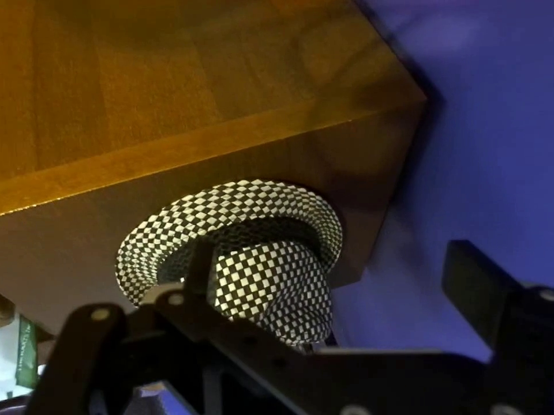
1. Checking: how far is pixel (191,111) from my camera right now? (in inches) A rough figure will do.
about 14 in
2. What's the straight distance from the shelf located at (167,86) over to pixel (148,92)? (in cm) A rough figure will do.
about 2 cm
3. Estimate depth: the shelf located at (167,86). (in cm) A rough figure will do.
about 38 cm
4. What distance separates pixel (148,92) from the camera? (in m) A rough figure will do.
about 0.37 m
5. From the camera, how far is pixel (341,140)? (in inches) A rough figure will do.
about 15 in
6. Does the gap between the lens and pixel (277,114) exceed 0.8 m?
no
